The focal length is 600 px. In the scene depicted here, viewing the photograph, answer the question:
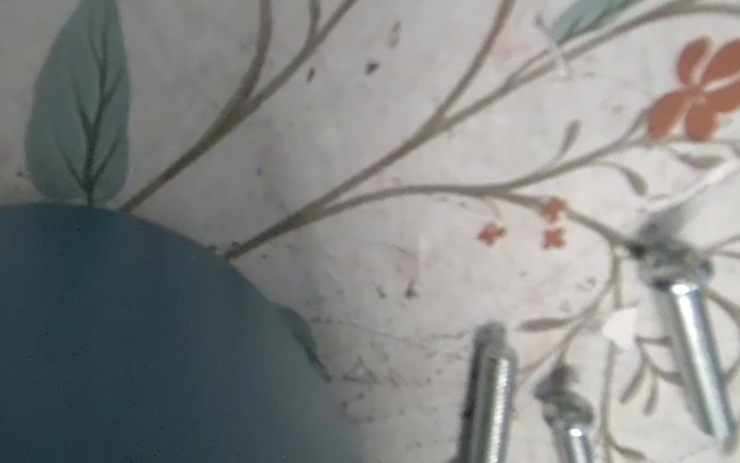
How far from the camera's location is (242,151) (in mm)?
85

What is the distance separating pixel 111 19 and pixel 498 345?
0.272 feet

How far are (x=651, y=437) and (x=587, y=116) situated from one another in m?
0.069

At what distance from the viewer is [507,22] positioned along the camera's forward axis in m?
0.091

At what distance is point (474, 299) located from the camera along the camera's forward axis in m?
0.111

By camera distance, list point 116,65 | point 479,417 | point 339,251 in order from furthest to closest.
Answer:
point 479,417 > point 339,251 > point 116,65

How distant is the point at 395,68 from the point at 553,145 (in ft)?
0.094

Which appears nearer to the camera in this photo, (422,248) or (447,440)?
(422,248)

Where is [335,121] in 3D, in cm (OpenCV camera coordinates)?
(-0.5, -1.5, 8.9)

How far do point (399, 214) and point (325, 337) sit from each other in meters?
0.023

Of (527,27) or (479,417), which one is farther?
(479,417)

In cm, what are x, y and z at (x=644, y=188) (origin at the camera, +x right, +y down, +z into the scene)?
(4.1, -0.7, 11.2)

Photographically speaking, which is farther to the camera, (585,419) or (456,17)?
(585,419)

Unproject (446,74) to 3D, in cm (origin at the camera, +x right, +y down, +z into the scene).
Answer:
(1.0, -2.1, 9.2)

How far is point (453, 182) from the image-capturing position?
10.0cm

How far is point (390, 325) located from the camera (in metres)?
0.108

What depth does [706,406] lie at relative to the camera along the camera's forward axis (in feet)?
0.444

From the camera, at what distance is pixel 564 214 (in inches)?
4.32

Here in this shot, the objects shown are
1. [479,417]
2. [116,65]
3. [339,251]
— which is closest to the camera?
[116,65]

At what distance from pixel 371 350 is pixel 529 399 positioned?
0.034m

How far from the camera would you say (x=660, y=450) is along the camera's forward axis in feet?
0.471

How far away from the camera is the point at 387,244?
101 mm
